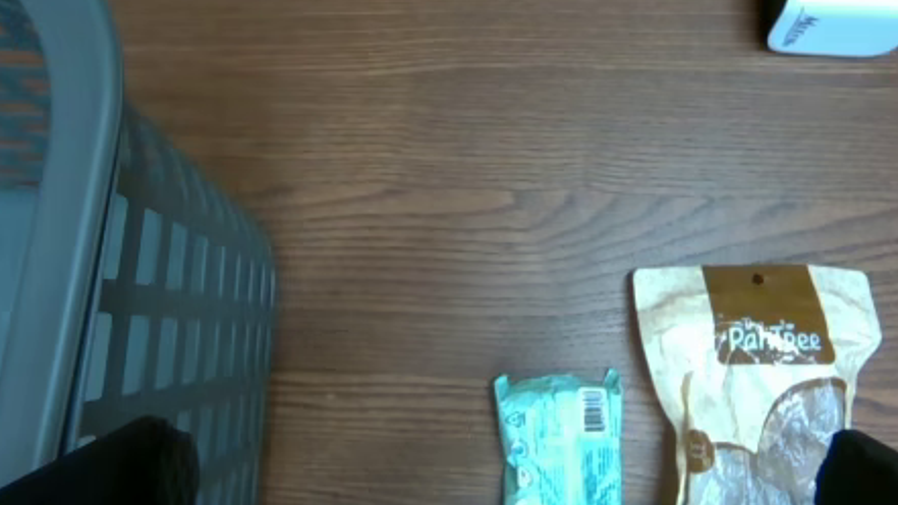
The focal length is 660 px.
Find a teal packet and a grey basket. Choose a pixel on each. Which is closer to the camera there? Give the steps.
Teal packet: pixel (560, 412), depth ≈ 39.6 cm
Grey basket: pixel (62, 279), depth ≈ 13.1 cm
Comparison: 13.1 < 39.6
Answer: grey basket
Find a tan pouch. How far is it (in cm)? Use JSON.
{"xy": [758, 334], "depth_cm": 39.1}
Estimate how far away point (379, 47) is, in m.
0.461
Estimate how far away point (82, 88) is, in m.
0.134
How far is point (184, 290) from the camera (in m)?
0.254
